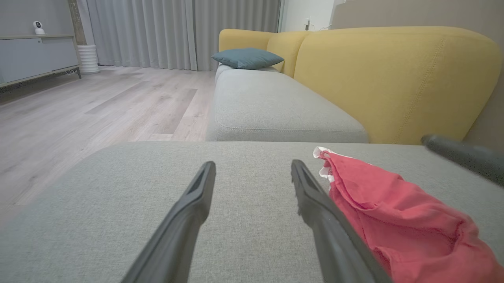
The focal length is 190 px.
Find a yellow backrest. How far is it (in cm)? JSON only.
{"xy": [408, 77], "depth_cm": 56.9}
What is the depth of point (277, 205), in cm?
25.8
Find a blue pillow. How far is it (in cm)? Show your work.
Location: (242, 58)
Edge pixels: (213, 58), (283, 58)
Apparent span = 283 - 213 = 70 px
Physical span ≈ 62.8 cm
Distance from the camera = focal length * physical span / apparent span = 190 * 62.8 / 70 = 170.5 cm
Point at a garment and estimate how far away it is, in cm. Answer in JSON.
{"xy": [419, 235], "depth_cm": 16.7}
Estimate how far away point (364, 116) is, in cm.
73.8
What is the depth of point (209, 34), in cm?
322.3
